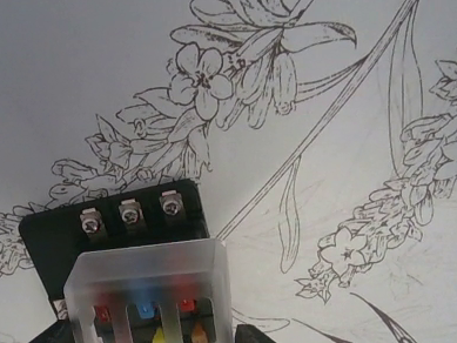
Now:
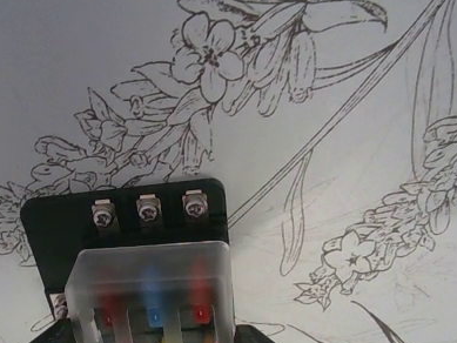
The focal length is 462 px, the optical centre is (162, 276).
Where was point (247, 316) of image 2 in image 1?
[252, 313]
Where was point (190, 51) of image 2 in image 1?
[184, 76]
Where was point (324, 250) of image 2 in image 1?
[320, 247]
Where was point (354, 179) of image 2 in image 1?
[341, 179]
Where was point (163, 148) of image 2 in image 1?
[166, 163]
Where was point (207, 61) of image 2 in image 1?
[200, 84]
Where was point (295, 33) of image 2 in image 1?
[276, 54]
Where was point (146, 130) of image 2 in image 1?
[149, 149]
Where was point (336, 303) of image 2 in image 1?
[336, 296]
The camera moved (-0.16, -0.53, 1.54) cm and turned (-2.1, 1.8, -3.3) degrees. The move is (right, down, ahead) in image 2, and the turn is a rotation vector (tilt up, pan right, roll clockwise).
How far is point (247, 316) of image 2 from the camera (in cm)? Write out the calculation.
Match in image 1: (252, 313)
Lens distortion: small
Corrected for the turn = (252, 313) rotated by (2.1, -1.8, 3.3) degrees = (235, 301)
Shift in y = 301 − 316 = -15 px
Pixels from centre = 301 − 276 = 25 px
Depth = (focal length × move down − pixels from centre × move ahead) ÷ shift = (462 × (-0.53) − 25 × 1.54) ÷ (-15) = (-244.86 − 38.5) ÷ (-15) = -283.36 ÷ (-15) = 18.9 cm
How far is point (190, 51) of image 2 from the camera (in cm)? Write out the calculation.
Match in image 1: (184, 76)
Lens distortion: small
Corrected for the turn = (184, 76) rotated by (2.1, -1.8, 3.3) degrees = (182, 57)
Shift in x = 182 − 190 = -8 px, too small to triangulate
Depth by eye ≈ 13.1 cm
